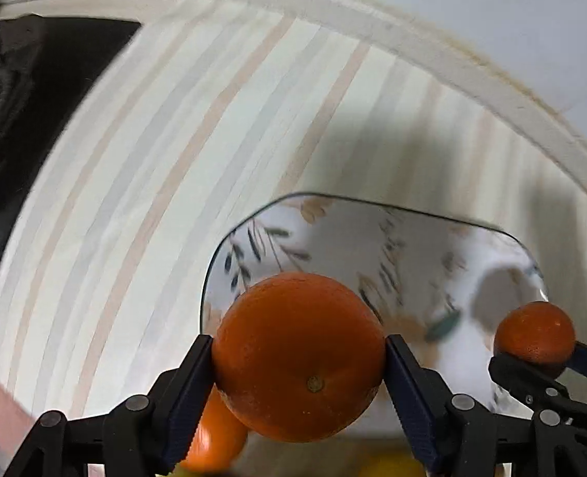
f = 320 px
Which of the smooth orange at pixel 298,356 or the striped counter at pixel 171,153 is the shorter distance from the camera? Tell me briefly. The smooth orange is closer to the camera.
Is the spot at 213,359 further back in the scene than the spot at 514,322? No.
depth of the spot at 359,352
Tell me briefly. Estimated at 94 millimeters.
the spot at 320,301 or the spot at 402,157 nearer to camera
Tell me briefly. The spot at 320,301 is closest.
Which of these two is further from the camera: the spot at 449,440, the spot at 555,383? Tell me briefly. Looks like the spot at 555,383.
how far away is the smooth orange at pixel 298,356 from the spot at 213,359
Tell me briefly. My estimate is 31 millimeters.
